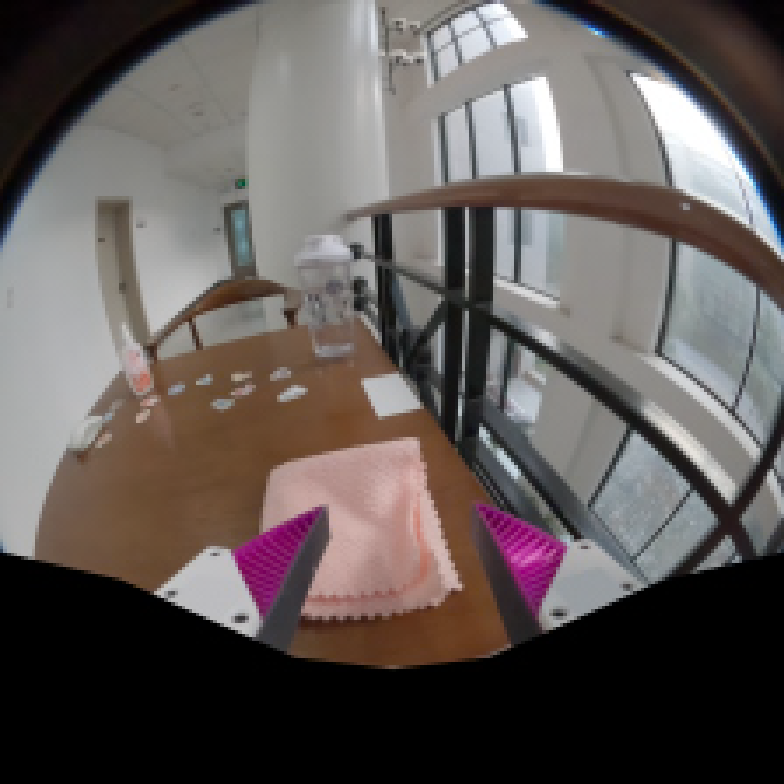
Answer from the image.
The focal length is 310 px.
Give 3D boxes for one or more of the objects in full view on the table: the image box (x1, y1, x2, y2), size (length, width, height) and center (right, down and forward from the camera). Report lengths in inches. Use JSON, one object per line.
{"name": "pink cloth", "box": [259, 438, 462, 620], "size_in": [5.8, 5.4, 1.7], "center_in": [-1.3, 4.2, 8.6]}

